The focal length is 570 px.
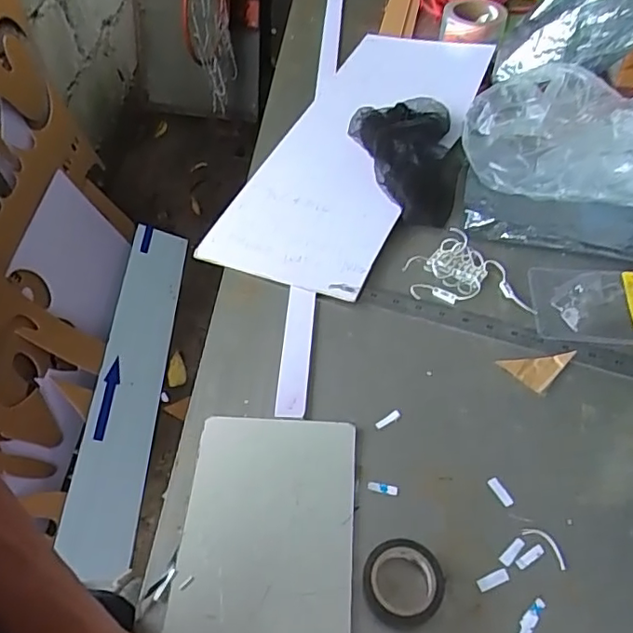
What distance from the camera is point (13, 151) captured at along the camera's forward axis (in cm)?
131.5

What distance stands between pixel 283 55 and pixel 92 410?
90.5cm

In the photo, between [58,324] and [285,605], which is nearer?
[285,605]

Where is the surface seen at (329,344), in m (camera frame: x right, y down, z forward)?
(0.014, 0.029, 0.576)

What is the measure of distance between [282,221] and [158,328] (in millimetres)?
945

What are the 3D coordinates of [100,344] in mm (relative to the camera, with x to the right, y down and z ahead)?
(-524, 69, 1373)

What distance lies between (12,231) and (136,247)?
0.386 metres

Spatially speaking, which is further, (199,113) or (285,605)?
(199,113)

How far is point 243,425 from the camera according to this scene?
525 millimetres

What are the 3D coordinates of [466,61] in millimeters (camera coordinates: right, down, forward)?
(251, -425, 947)

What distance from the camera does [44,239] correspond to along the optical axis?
1.452 metres

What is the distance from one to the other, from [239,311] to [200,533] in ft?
0.784

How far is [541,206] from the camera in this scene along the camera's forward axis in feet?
2.213

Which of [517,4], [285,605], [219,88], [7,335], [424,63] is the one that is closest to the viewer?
[285,605]

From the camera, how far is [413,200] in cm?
69.2

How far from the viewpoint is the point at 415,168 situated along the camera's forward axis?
70.3 centimetres

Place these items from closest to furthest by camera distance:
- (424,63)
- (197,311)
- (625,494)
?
(625,494) → (424,63) → (197,311)

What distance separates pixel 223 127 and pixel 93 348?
1021 millimetres

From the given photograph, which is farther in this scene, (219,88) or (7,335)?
(219,88)

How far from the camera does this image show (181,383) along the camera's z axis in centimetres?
143.9

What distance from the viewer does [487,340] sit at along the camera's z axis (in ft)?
1.913

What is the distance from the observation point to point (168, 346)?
1.505 meters

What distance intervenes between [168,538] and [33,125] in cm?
125.6
